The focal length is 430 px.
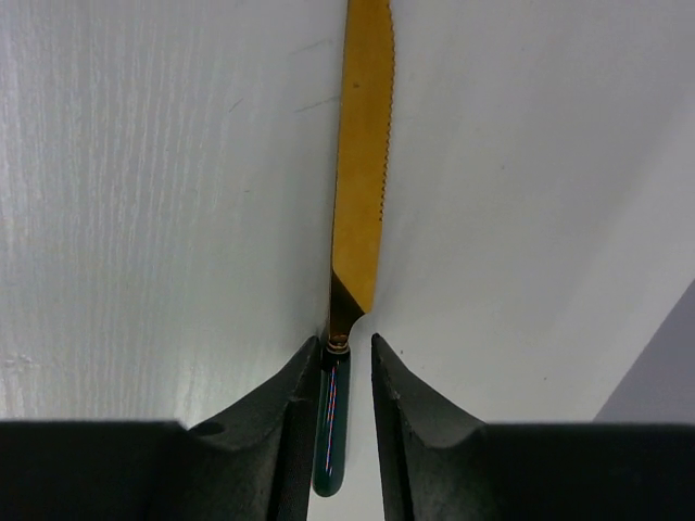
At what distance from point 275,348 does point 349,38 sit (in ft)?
0.343

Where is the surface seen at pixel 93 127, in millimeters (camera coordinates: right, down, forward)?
(-60, -32, 101)

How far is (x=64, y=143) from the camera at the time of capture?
101mm

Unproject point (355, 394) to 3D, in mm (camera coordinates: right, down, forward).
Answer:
(4, 54, 172)

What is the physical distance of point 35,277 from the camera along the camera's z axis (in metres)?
0.115

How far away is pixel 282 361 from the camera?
0.525 ft

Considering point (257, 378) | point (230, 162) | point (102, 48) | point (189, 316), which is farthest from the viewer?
point (257, 378)

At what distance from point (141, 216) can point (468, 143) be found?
0.329 ft

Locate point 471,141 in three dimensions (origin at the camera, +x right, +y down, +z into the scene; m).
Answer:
(0.040, -0.038, 0.135)

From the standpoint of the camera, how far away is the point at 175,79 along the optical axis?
10.1cm

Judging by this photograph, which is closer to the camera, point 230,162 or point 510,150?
point 230,162

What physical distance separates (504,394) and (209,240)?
0.514ft

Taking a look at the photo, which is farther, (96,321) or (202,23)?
(96,321)

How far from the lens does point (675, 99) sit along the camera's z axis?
0.152 metres

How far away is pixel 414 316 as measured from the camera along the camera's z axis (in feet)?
0.547

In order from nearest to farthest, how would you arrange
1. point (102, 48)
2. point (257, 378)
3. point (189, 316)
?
1. point (102, 48)
2. point (189, 316)
3. point (257, 378)

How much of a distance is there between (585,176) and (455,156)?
0.059 meters

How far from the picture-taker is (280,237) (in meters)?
0.132

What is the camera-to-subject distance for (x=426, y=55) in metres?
0.116

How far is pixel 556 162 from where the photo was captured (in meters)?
0.150

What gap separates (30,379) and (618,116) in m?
0.214

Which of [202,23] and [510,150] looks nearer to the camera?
[202,23]

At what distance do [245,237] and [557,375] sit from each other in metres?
0.168
